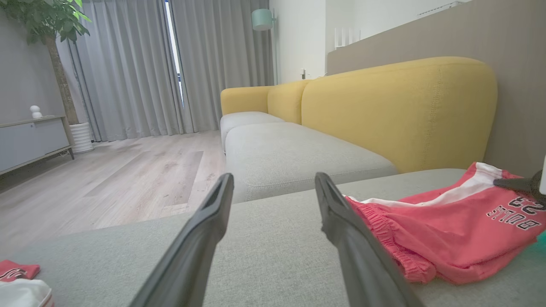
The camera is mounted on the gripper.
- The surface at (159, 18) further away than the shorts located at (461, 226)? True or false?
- True
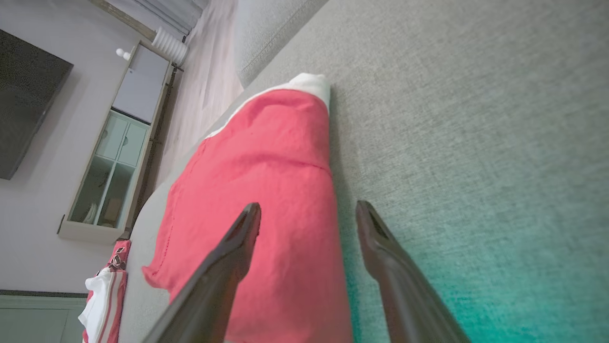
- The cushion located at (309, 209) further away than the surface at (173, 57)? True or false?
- False
